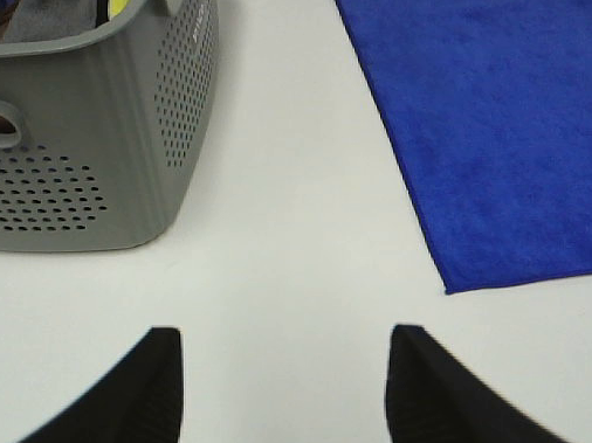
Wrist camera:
what depth is the surface at (583, 428) at
Answer in centimetres. Number only.
35.4

What's the depth of the grey cloth located at (53, 8) in this frame (centimetres)? Number only.
41.6

camera to the surface at (264, 98) distance pls
Answer in centimetres. Number only.
55.4

